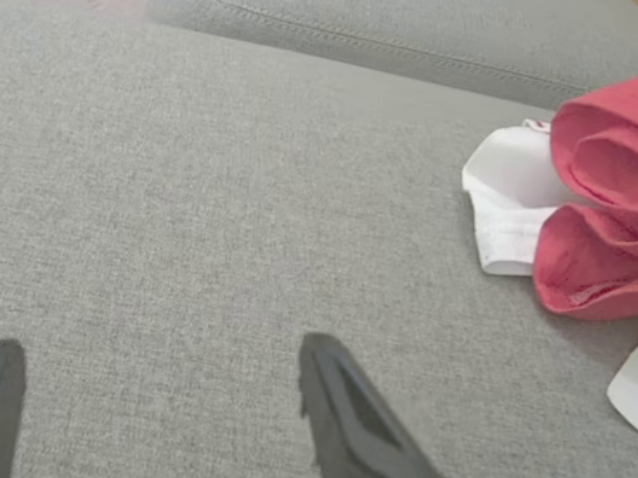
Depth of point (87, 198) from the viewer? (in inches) Approximately 9.7 inches.
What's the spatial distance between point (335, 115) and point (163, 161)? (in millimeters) Approximately 111 millimeters.
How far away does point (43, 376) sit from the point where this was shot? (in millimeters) Approximately 182 millimeters.
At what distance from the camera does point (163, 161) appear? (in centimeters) Approximately 27.9 centimeters.
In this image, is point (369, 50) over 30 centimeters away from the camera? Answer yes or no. Yes.
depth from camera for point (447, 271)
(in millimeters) Approximately 275 millimeters.
